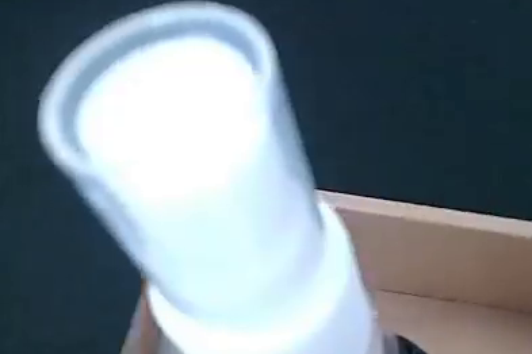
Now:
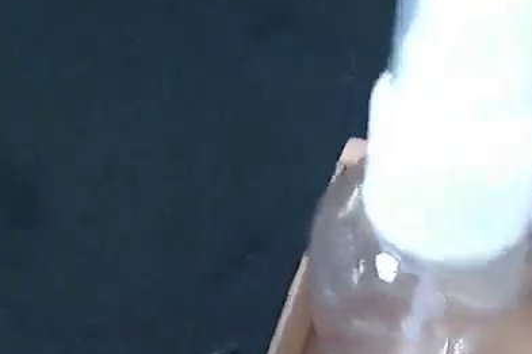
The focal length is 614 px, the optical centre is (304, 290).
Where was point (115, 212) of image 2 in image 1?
[20, 271]
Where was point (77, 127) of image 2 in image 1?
out of view
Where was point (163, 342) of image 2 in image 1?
out of view
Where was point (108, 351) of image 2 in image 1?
out of view
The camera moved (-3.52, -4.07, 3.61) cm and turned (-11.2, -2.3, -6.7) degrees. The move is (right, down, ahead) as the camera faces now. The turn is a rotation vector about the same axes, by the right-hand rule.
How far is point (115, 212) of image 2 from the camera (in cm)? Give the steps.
In image 1: (20, 271)
Lens distortion: small
Without the rotation = (20, 271) rotated by (11.2, 2.3, 6.7) degrees = (52, 118)
Disparity in y = 118 - 212 = -94 px
Pixels from centre = 118 - 290 = -172 px
Depth = (focal length * move down - pixels from centre * move ahead) / disparity = (614 * (-4.07) - (-172) * 3.61) / (-94) = (-2498.98 - (-620.92)) / (-94) = -1878.06 / (-94) = 20.0 cm
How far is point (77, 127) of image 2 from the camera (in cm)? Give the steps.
In image 1: out of view, so can't triangulate
Depth by eye: about 20.9 cm
